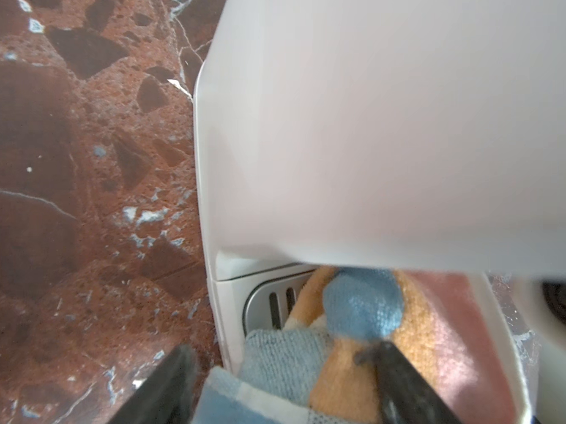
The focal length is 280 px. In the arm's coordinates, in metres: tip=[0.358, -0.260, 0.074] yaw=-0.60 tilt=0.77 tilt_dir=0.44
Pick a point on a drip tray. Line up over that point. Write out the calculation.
Drip tray: pixel (266, 300)
Going straight down, the gripper lands at: (284, 357)
Error right in the image ≈ 0.017 m, ignoring height (the point only appears left of the landing spot because of the viewpoint)
Error up in the image ≈ 0.009 m
Image right, in the arm's axes = (cos(yaw), sin(yaw)) = (cos(-0.60), sin(-0.60)) = (0.825, -0.565)
Image up, in the arm's axes = (-sin(yaw), cos(yaw)) = (0.565, 0.825)
Move = error right × image right + error up × image up = 0.017 × (0.825, -0.565) + 0.009 × (0.565, 0.825) = (0.019, -0.002) m
Goal = tip + move = (0.358, -0.260) + (0.019, -0.002) = (0.377, -0.262) m
Distance to move = √(0.019² + (-0.002)²) = 0.019 m
Lined up to begin with (within 0.02 m)? 0.019 < 0.02, so yes
